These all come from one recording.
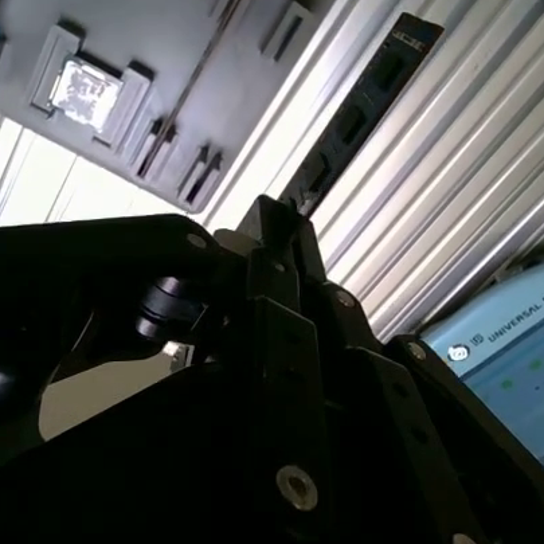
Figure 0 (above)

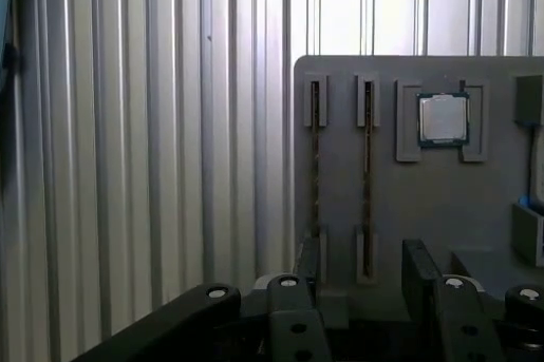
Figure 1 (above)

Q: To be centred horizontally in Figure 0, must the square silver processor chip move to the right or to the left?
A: right
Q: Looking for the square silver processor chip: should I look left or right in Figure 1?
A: right
